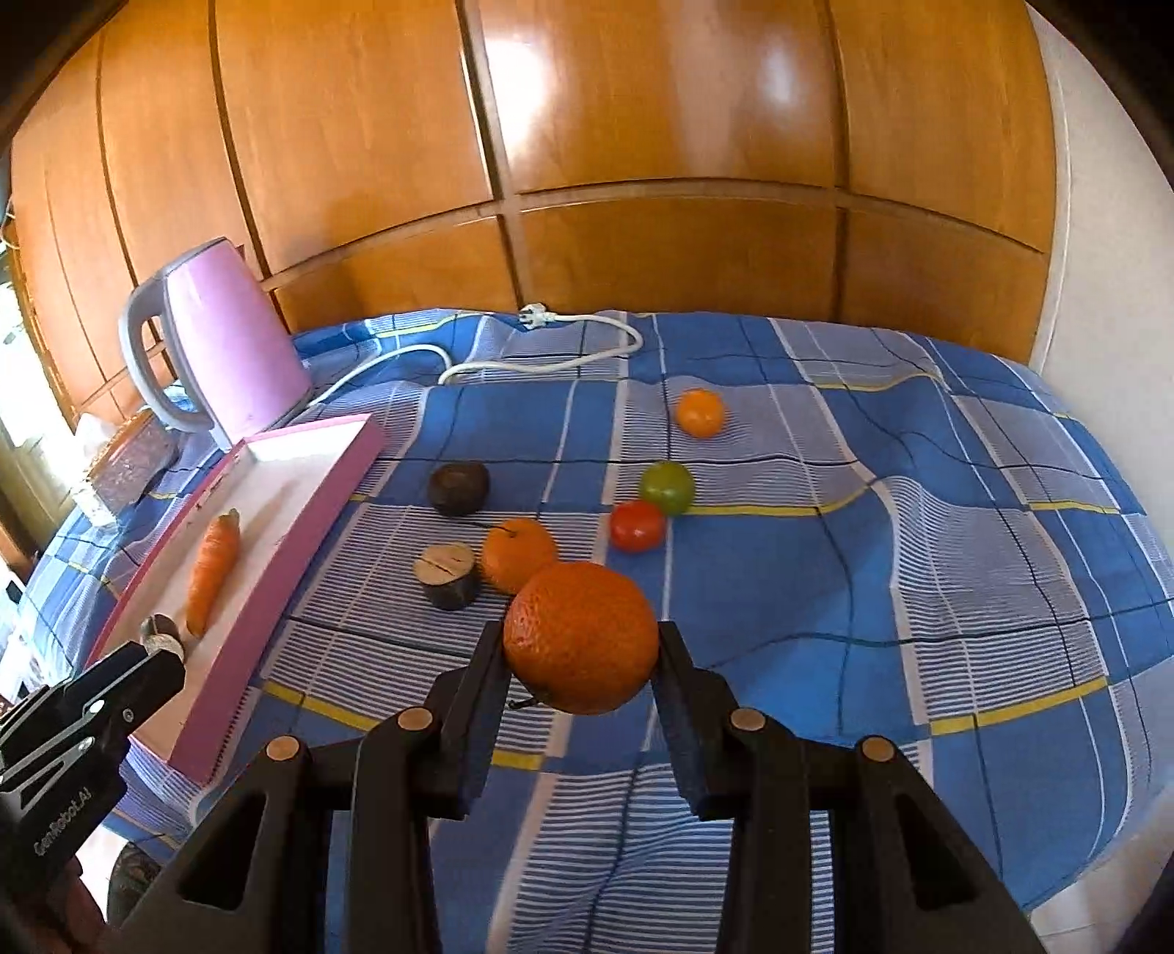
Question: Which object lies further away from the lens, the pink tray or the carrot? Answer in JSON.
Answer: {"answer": "pink tray"}

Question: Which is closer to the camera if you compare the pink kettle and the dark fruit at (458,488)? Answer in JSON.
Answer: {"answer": "dark fruit"}

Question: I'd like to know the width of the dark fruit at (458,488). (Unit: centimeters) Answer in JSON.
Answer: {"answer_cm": 3.9}

